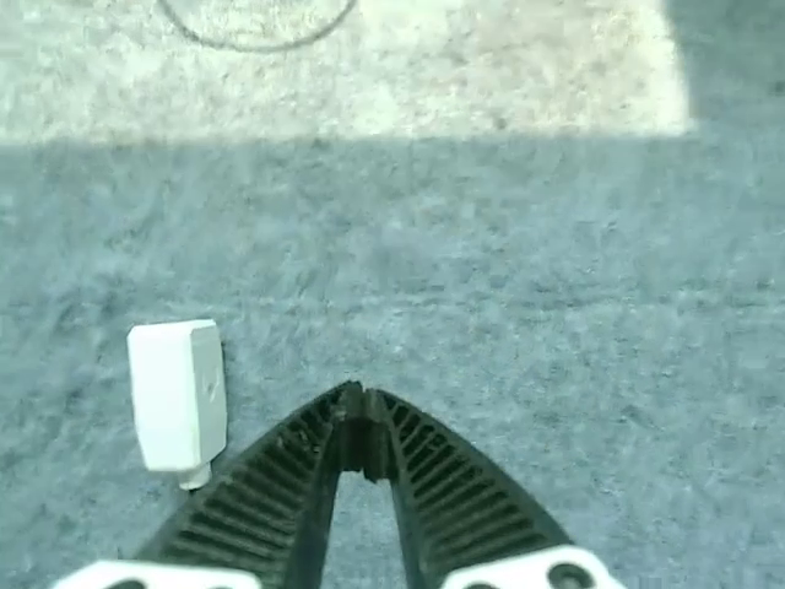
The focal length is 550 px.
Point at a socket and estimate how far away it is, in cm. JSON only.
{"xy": [179, 393], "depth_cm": 17.9}
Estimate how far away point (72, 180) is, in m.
0.217
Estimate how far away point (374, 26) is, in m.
0.229
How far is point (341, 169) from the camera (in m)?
0.218
